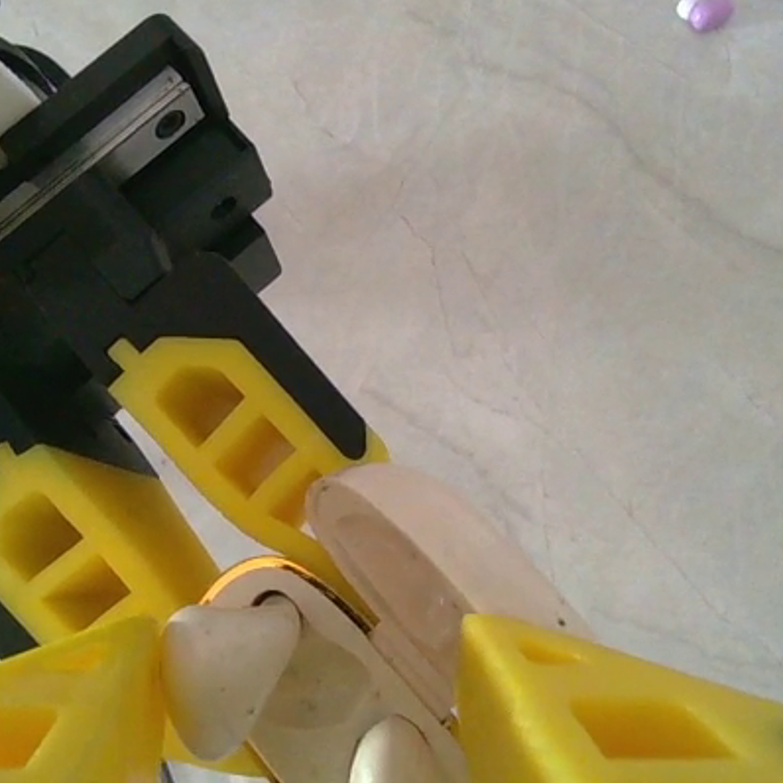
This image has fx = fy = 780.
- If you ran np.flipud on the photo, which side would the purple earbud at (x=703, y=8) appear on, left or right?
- Right
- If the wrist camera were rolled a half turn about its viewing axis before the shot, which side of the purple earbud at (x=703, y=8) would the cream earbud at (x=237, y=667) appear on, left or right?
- Right
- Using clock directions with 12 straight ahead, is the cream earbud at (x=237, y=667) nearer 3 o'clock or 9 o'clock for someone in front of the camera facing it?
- 3 o'clock
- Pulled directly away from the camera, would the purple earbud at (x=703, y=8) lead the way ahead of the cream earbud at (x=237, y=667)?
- Yes
